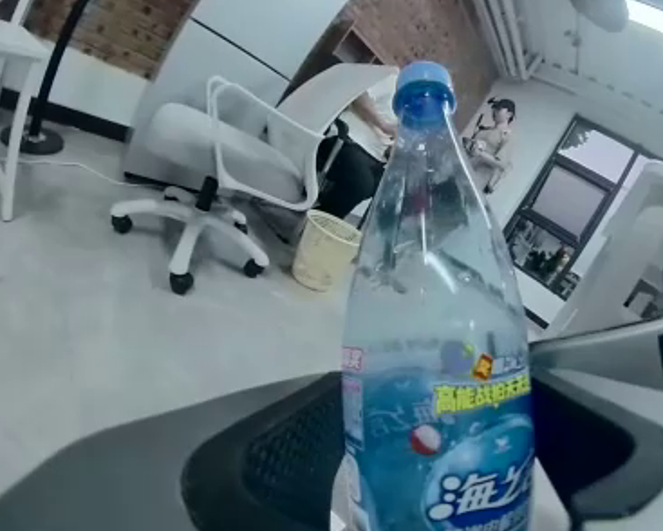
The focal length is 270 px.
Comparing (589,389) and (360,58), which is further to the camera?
(360,58)

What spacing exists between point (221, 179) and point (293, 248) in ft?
2.413

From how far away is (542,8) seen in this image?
146.2 centimetres

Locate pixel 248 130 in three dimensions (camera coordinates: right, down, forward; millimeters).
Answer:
(-394, -577, 1184)

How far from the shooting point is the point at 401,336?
0.230 feet

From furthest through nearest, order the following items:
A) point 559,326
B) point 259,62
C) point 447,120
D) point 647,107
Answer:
point 647,107
point 259,62
point 559,326
point 447,120

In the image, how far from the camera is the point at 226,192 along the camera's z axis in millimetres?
1403

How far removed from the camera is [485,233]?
0.074 meters

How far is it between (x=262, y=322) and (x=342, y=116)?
1101 millimetres

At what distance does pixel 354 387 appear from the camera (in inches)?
3.11

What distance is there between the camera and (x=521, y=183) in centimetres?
259.5

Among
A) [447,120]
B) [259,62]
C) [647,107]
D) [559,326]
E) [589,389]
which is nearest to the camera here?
[589,389]

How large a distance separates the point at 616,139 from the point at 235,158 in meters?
3.905

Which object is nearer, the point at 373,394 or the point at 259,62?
the point at 373,394

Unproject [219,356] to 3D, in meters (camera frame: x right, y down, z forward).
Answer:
(-0.272, 0.213, 0.668)

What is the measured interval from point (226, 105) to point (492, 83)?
341.0 cm

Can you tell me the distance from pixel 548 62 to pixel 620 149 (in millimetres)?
1453

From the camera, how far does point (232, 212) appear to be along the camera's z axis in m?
1.101

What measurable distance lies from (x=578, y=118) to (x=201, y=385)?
4170 millimetres

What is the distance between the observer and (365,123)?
1314 millimetres

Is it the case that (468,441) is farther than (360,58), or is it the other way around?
(360,58)

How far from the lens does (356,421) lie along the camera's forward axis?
77mm

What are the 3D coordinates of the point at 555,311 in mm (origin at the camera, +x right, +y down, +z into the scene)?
(2436, 587, 2364)
